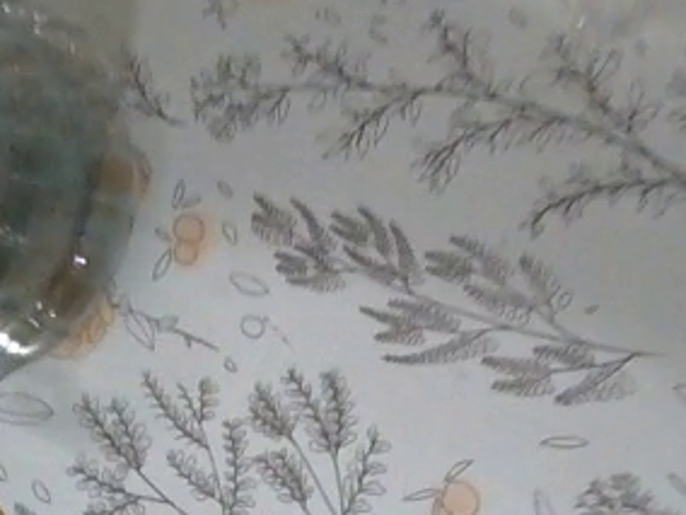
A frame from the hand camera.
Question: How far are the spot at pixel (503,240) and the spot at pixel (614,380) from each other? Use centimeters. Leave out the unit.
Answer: 4.4

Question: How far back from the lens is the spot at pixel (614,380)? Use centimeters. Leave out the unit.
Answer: 23.4

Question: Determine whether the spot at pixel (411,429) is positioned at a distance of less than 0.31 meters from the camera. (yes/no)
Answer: Yes

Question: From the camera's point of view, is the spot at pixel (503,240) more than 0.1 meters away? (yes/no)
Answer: Yes

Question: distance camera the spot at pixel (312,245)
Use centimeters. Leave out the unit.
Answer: 25.2

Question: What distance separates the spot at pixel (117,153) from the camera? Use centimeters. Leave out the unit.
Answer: 26.6

